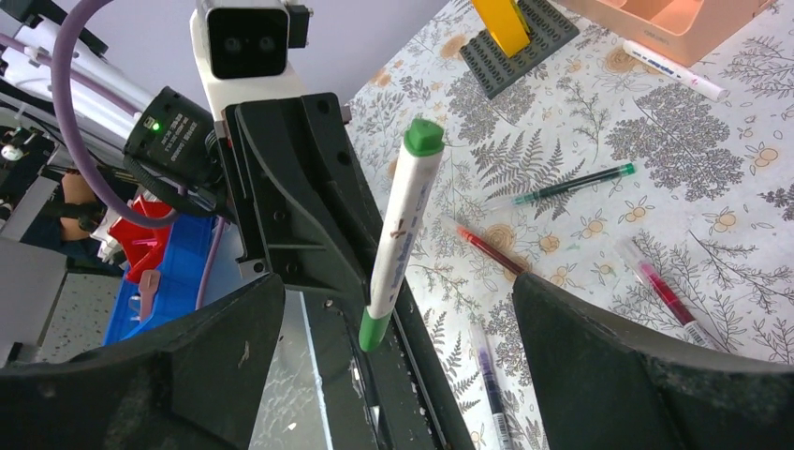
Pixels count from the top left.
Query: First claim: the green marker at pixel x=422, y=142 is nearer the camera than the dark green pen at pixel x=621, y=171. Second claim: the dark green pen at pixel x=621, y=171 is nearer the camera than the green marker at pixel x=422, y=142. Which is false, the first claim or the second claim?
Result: the second claim
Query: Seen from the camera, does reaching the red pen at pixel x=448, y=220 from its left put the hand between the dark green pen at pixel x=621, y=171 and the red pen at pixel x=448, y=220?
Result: no
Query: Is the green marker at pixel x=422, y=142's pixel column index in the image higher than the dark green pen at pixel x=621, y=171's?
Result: no
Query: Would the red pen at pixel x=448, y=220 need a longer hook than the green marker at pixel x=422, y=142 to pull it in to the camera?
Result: yes
